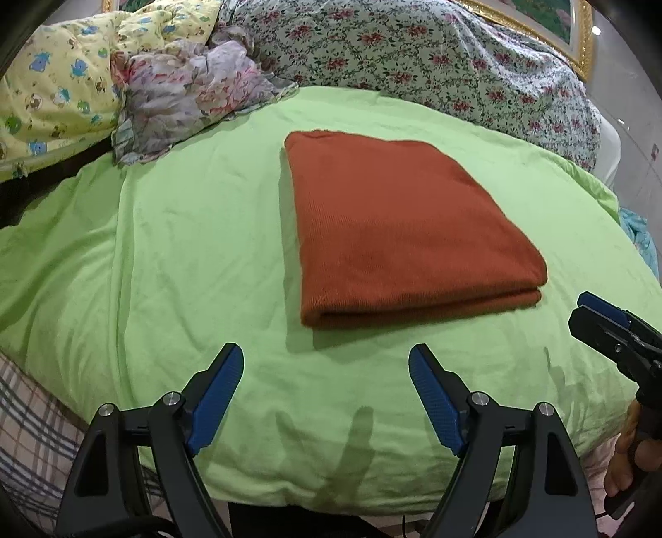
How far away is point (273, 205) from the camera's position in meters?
0.255

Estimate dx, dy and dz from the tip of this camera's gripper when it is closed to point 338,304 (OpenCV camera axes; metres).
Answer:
(0.007, -0.018, 0.030)

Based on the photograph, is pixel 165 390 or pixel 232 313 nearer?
pixel 165 390

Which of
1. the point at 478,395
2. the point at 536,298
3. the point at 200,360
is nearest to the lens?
the point at 478,395

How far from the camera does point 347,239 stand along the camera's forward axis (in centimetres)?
19.1

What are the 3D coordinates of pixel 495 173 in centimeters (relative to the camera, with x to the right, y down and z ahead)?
(32.0, -19.9, 38.2)

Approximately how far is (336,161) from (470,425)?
282 millimetres

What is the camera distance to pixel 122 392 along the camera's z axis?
121 millimetres

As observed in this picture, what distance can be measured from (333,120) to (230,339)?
0.479 m

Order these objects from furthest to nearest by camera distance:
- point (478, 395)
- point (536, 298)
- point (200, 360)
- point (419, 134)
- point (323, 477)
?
point (419, 134), point (536, 298), point (200, 360), point (323, 477), point (478, 395)

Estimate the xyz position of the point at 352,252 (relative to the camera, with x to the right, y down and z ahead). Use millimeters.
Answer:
(18, -19, 186)

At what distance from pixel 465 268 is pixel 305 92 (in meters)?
0.566

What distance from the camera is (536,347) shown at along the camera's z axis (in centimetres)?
16.9

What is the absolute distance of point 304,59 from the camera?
0.469 m

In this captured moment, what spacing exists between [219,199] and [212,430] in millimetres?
247

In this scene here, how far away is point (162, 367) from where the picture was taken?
0.141m

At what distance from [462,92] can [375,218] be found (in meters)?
0.605

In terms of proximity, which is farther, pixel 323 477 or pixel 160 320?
pixel 160 320

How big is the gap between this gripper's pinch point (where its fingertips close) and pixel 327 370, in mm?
34

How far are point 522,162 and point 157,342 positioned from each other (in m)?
0.736

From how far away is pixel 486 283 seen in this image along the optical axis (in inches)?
7.16

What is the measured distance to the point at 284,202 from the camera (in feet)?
0.854

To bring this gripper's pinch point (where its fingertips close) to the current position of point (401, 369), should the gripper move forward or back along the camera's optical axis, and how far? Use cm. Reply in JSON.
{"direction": "forward", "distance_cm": 2.7}

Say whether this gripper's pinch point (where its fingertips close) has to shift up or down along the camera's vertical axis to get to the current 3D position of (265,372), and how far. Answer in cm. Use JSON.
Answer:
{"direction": "down", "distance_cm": 2.5}

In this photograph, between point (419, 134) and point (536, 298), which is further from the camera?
point (419, 134)

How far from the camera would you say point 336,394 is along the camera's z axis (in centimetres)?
14.6

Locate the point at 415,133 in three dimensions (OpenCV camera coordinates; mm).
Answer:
(185, -304, 454)
